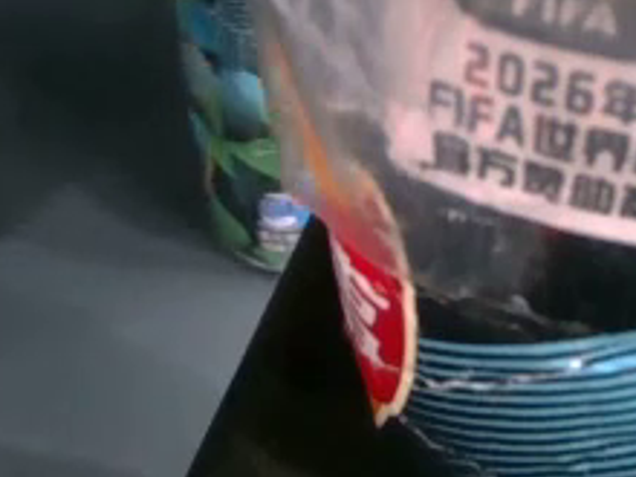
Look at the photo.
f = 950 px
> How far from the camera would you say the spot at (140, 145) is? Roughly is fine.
36 centimetres.
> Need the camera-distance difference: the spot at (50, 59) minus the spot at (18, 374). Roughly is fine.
9 centimetres.
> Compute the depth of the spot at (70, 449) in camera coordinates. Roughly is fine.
28 centimetres.
